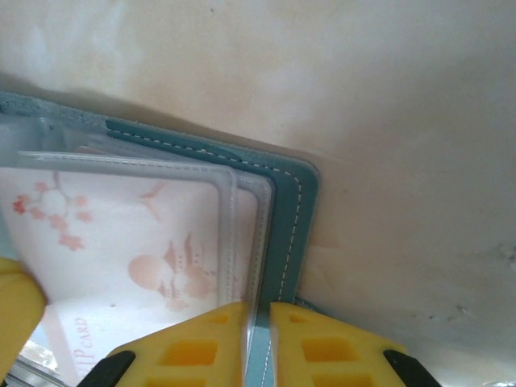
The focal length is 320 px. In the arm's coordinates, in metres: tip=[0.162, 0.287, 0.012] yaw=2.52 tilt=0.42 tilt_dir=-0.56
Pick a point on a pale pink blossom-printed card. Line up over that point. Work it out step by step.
Pale pink blossom-printed card: at (118, 249)
Going straight down, the gripper lands at: (261, 314)
Offset right in the image ≈ -0.035 m
Offset up in the image ≈ 0.024 m
Image right, in the arm's axes = (cos(yaw), sin(yaw)) = (cos(2.52), sin(2.52)) = (-0.813, 0.582)
Image up, in the arm's axes = (-sin(yaw), cos(yaw)) = (-0.582, -0.813)
Move = offset right × image right + offset up × image up = -0.035 × (-0.813, 0.582) + 0.024 × (-0.582, -0.813) = (0.014, -0.040) m
New position = tip + move = (0.162, 0.287) + (0.014, -0.040) = (0.176, 0.247) m
Length of the move = √(0.014² + (-0.040)²) = 0.042 m
Lined up to begin with (within 0.02 m)? 0.042 ≥ 0.02, so no
